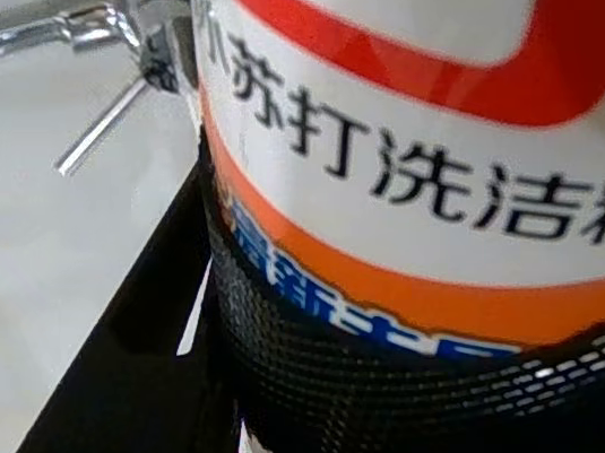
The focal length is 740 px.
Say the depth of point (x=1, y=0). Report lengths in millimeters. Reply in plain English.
The distance from the camera to point (x=1, y=0) is 459 millimetres.

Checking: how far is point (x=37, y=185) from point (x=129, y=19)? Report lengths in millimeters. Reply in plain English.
The 3D distance between point (x=37, y=185) and point (x=129, y=19) comes to 231 millimetres.

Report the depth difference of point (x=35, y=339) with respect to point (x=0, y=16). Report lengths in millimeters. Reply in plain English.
Along the optical axis, point (x=35, y=339) lies beyond point (x=0, y=16) by 273 millimetres.

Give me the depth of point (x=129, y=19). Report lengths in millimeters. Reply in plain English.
Point (x=129, y=19) appears at a camera distance of 364 millimetres.

